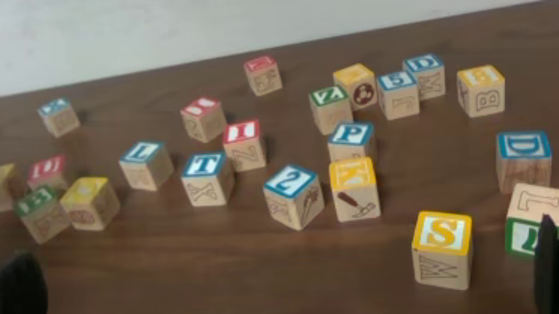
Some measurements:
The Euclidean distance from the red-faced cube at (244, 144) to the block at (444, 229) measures 181 mm.
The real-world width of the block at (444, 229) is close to 31 mm.
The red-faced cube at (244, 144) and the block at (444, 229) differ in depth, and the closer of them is the block.
